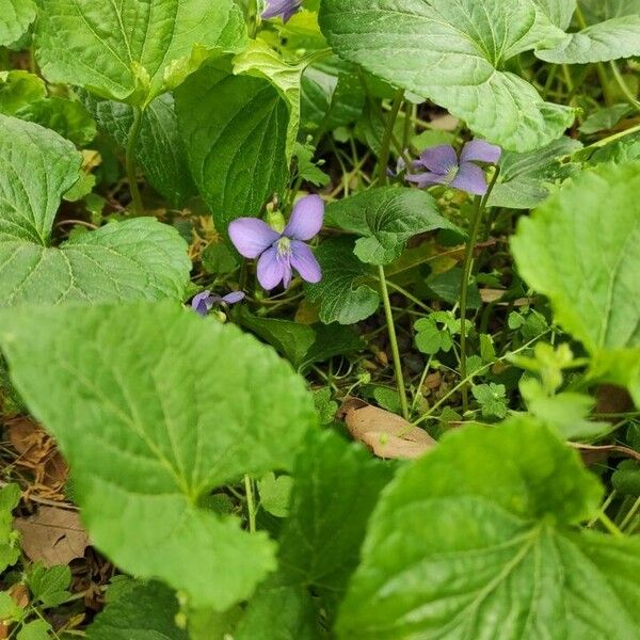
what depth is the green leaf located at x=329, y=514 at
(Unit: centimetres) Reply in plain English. The distance from the camera to the green leaf located at x=329, y=514 comes out to 30 centimeters.
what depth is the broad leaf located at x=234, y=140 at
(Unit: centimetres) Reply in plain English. The distance from the camera to the broad leaf located at x=234, y=140 comes out to 40 centimeters.
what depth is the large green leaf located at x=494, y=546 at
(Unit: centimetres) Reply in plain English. The distance from the camera to the large green leaf located at x=494, y=546 comes out to 29 centimeters.
